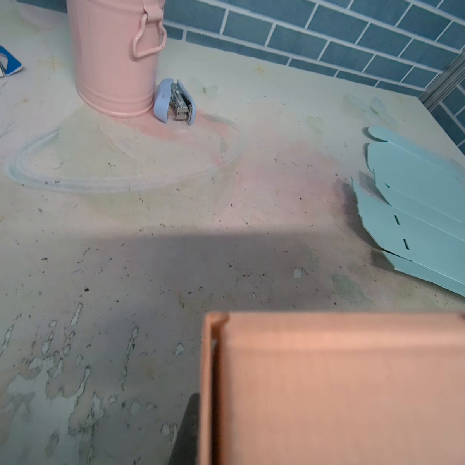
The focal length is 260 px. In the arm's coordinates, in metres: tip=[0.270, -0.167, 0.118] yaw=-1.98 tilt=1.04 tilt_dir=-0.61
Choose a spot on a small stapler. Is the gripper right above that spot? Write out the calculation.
Small stapler: pixel (173, 97)
Where the gripper would land: (156, 414)
Error right in the image: about -0.013 m (as if seen from straight overhead; perspective puts the point's pixel right of the landing spot)
Error up in the image: about 0.316 m
Image right, in the arm's axes = (cos(yaw), sin(yaw)) = (cos(-1.98), sin(-1.98)) = (-0.398, -0.917)
Image up, in the arm's axes = (-sin(yaw), cos(yaw)) = (0.917, -0.398)
Move = error right * image right + error up * image up = -0.013 * (-0.398, -0.917) + 0.316 * (0.917, -0.398) = (0.295, -0.114) m
Target = tip + move = (0.270, -0.167) + (0.295, -0.114) = (0.565, -0.281) m
Length of the move = sqrt(0.295^2 + (-0.114)^2) = 0.316 m
Lined up (within 0.02 m)? 0.316 >= 0.02, so no
